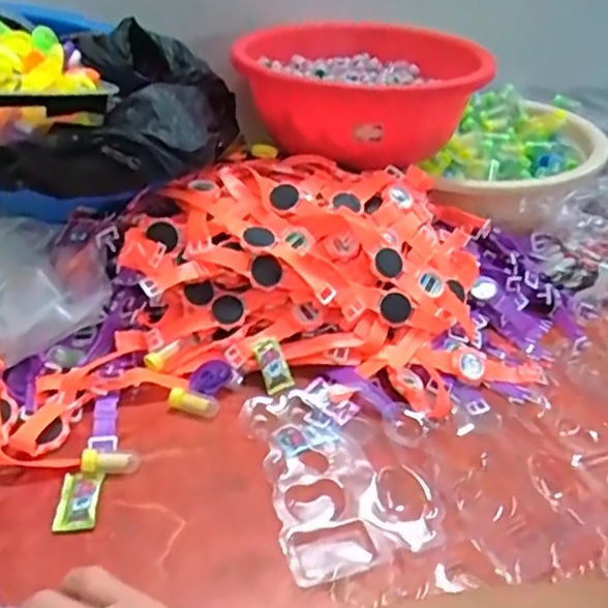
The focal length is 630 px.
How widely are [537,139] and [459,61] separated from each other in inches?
6.60

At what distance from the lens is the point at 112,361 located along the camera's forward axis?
59.8 centimetres

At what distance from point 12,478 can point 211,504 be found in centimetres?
16.4

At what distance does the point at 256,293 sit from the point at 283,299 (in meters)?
0.028

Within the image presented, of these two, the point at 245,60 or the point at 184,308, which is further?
the point at 245,60

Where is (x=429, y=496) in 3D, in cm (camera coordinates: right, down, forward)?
(10.3, 15.8, 52.0)

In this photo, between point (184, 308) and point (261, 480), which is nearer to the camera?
point (261, 480)

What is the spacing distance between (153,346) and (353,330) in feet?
0.655

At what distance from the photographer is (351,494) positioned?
511 millimetres

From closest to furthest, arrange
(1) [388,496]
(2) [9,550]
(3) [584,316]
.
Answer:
(2) [9,550], (1) [388,496], (3) [584,316]

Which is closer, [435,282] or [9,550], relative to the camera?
[9,550]

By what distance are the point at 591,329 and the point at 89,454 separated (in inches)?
21.94

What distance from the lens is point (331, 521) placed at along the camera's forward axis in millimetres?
496

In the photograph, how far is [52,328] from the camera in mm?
578

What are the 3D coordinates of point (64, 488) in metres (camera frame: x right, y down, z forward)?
(-0.193, 0.149, 0.510)

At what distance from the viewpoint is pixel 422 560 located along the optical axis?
47.3 centimetres

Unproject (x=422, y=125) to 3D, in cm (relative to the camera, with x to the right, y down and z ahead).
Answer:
(14.2, -21.4, 75.8)

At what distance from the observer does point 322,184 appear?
0.703 meters

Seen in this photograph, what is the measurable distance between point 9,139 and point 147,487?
0.326m

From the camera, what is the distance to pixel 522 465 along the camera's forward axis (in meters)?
0.555

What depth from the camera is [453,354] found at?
654 millimetres

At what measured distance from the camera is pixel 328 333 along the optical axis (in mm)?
650

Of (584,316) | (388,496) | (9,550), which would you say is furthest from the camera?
(584,316)
